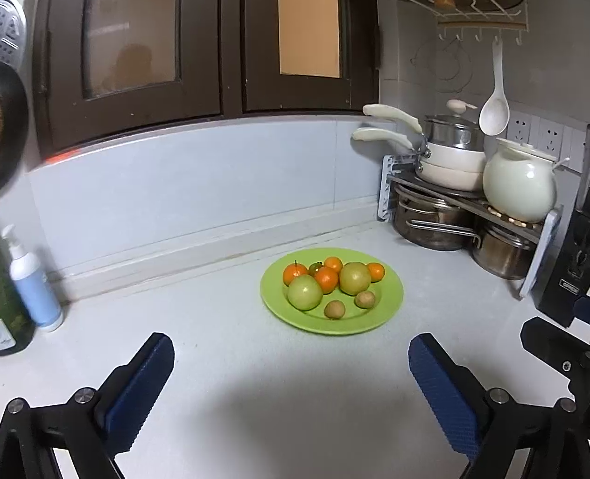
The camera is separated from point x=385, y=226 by 26.2 inches.
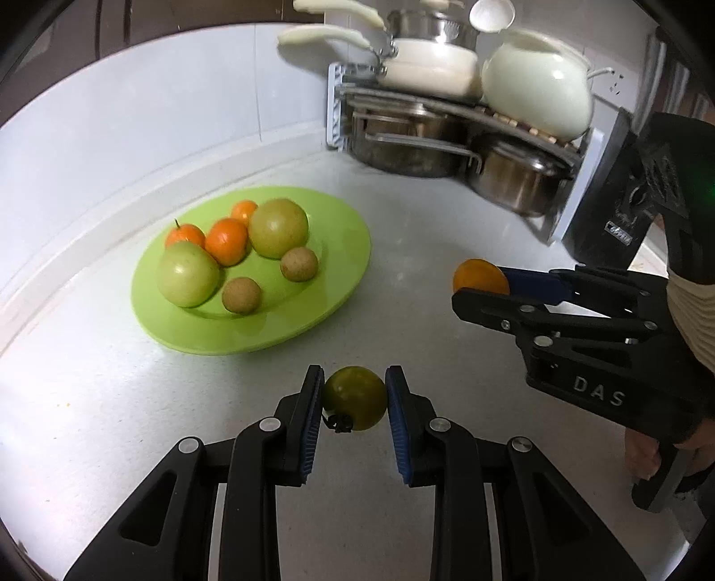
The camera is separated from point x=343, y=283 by 7.7 inches.
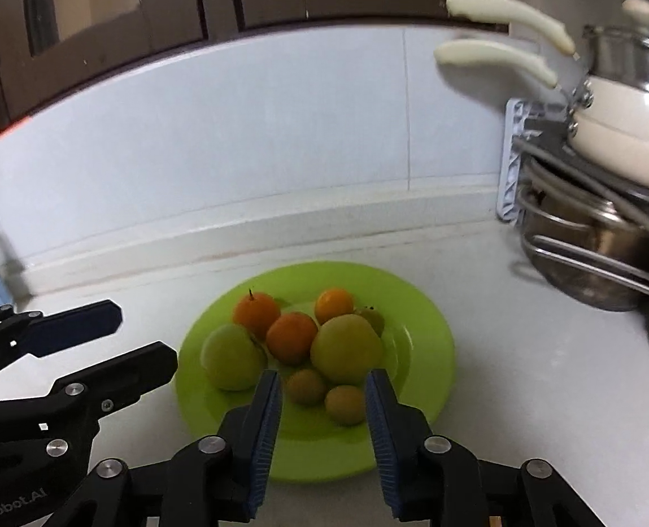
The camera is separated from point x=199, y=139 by 13.8 inches.
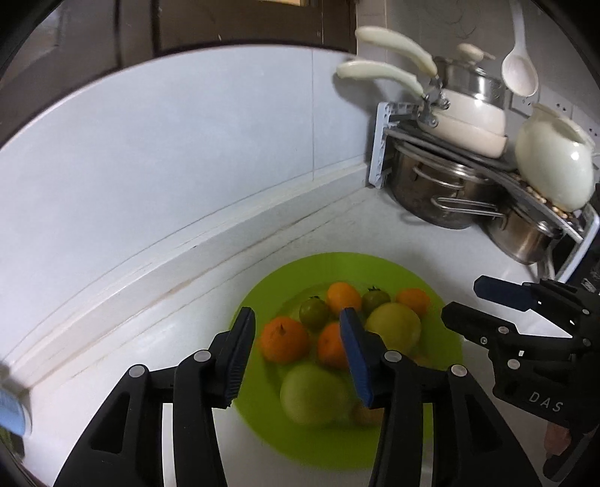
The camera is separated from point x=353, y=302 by 7.9 inches.
